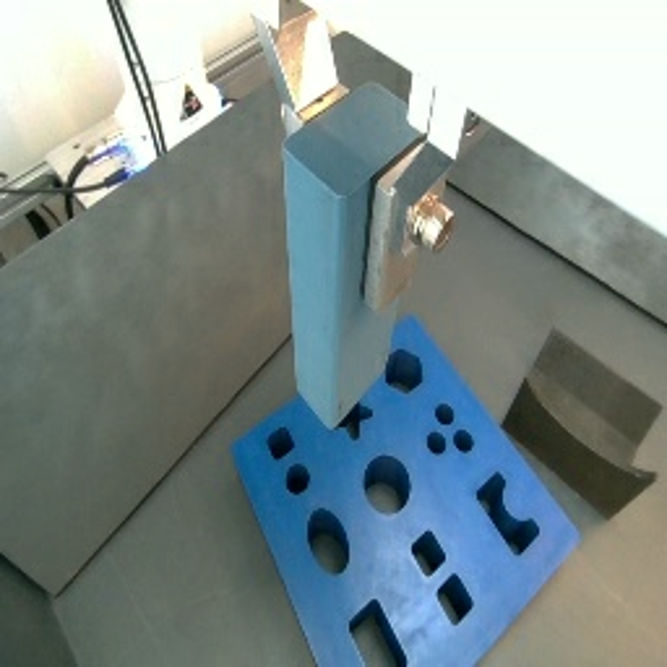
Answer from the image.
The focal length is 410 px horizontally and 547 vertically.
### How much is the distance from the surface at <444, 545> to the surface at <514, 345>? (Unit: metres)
0.238 metres

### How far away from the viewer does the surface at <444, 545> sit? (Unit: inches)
13.6 inches

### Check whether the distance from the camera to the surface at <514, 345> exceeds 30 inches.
no

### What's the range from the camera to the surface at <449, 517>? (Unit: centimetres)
35.5 centimetres

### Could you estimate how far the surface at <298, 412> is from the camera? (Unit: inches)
16.1 inches

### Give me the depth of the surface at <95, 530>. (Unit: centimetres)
39.2 centimetres

